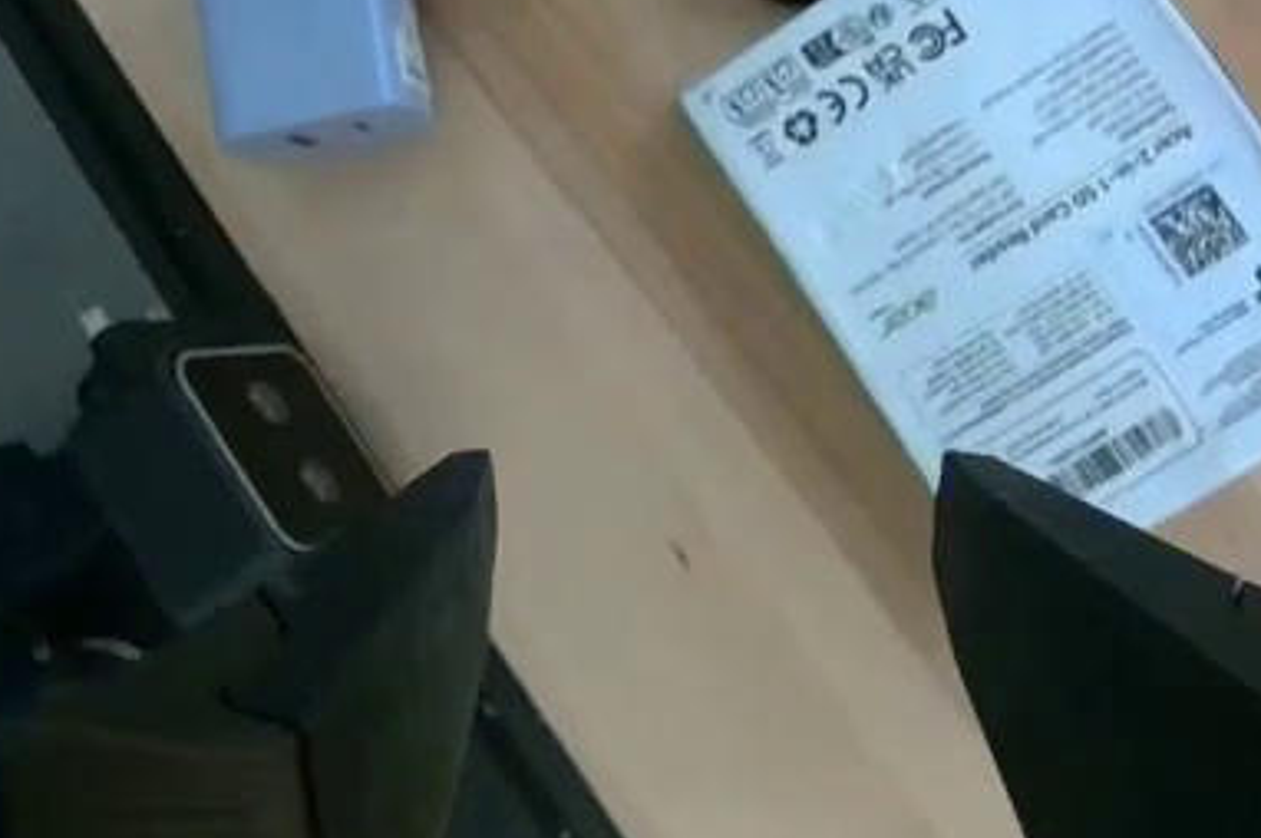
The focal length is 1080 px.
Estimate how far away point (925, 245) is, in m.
0.199
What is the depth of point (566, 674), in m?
0.221
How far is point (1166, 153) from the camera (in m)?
0.193
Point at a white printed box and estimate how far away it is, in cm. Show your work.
Position in the image: (1071, 183)
Opposite edges: (851, 367), (1241, 101)
Apparent span = √((1241 − 851)² + (367 − 101)²) = 472 px
Real span ≈ 8.4 cm
Distance = focal length × real span ÷ apparent span = 1080 × 8.4 ÷ 472 = 19.2 cm
